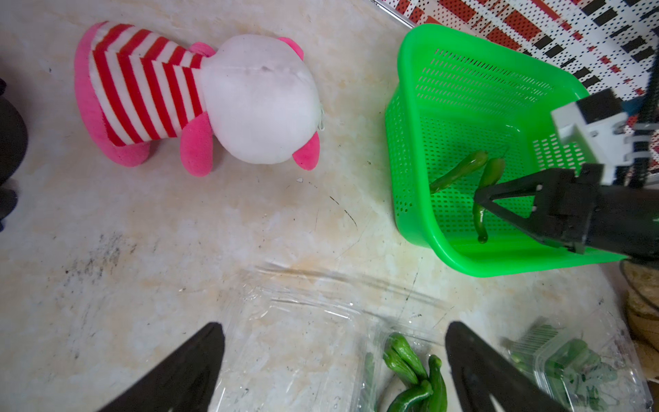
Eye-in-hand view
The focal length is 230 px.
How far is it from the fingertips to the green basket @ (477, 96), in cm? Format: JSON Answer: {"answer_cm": 40.5}
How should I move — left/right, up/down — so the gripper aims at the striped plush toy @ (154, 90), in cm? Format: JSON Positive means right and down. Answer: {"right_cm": -13.5, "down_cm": -8.1}
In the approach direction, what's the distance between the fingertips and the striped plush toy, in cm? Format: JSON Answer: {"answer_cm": 12.9}
